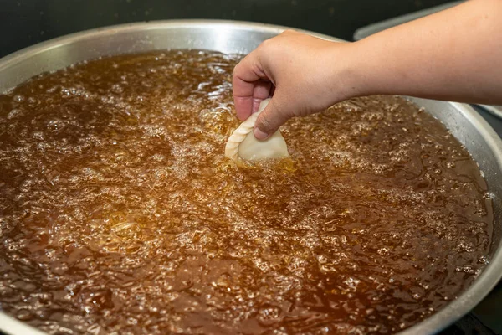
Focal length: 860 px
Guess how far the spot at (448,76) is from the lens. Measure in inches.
28.8in
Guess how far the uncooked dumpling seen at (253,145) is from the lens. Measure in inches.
35.5in
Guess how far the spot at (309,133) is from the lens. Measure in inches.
38.3in
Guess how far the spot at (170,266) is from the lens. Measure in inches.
30.8in
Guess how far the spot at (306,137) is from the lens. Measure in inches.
38.0in
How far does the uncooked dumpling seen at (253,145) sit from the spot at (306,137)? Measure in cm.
8.7cm
